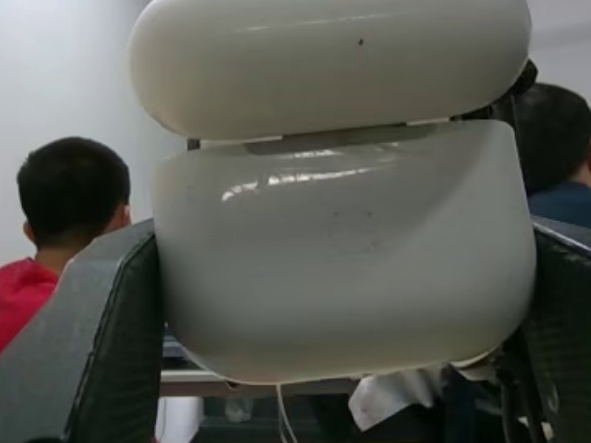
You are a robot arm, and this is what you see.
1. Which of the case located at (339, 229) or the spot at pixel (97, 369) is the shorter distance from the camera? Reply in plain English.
Of the case located at (339, 229) and the spot at pixel (97, 369), the camera is closer to the spot at pixel (97, 369).
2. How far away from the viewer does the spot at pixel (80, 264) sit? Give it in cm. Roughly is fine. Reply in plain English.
The distance from the camera to the spot at pixel (80, 264) is 8 cm.
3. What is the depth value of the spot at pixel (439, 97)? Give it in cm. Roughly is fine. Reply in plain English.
The depth of the spot at pixel (439, 97) is 9 cm.
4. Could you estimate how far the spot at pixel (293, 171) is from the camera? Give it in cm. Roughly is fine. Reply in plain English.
The z-distance from the camera to the spot at pixel (293, 171) is 9 cm.
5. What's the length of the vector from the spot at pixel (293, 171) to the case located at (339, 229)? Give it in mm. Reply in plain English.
Measured point to point, the spot at pixel (293, 171) and the case located at (339, 229) are 10 mm apart.
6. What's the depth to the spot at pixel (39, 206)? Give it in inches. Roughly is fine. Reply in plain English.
In camera coordinates, the spot at pixel (39, 206) has a depth of 44 in.
